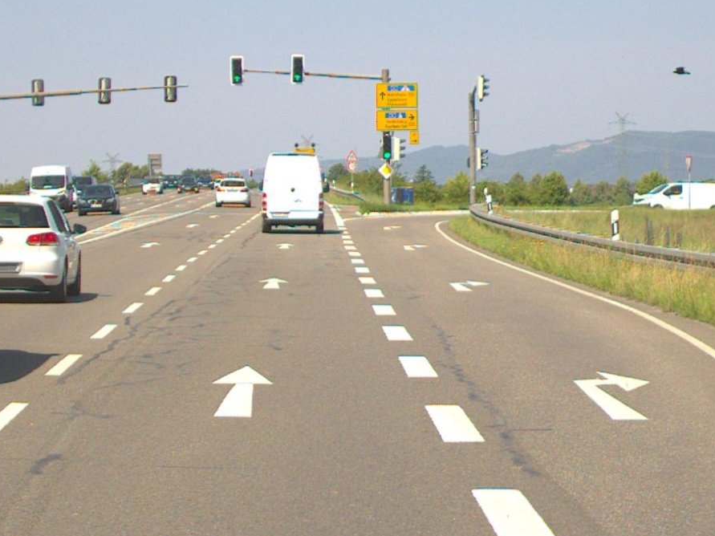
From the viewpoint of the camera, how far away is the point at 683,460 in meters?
15.9

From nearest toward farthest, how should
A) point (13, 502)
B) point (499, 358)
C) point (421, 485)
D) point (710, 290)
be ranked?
point (13, 502)
point (421, 485)
point (499, 358)
point (710, 290)

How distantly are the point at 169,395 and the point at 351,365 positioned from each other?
403 centimetres

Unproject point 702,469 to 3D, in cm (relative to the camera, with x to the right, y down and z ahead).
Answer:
(194, 113, 1540)

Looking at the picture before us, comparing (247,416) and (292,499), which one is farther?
(247,416)

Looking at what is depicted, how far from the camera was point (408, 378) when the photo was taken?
73.7ft

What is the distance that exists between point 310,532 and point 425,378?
10.1 metres

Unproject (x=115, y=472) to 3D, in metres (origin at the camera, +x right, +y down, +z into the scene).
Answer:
(-1.31, 1.11, 15.02)

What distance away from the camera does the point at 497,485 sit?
47.9 ft

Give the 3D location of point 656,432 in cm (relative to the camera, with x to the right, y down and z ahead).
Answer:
(192, 105, 1768)

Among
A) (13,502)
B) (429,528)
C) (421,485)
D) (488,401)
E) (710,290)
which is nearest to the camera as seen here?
(429,528)

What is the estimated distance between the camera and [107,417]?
18.6m

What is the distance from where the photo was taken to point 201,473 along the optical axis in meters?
15.0

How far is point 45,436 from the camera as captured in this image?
56.3 feet

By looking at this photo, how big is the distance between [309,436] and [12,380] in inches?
197

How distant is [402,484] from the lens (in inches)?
573

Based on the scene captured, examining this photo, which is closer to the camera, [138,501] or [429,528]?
[429,528]

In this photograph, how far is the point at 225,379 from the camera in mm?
22073

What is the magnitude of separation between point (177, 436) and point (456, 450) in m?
1.90

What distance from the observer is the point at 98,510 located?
13.2m

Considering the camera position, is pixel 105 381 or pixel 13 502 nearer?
pixel 13 502

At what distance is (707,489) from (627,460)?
151 cm

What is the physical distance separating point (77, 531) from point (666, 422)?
694 centimetres
